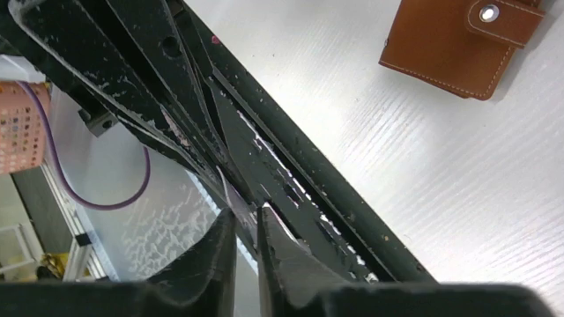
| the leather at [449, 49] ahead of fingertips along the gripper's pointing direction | 13cm |
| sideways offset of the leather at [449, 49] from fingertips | Right 13cm |
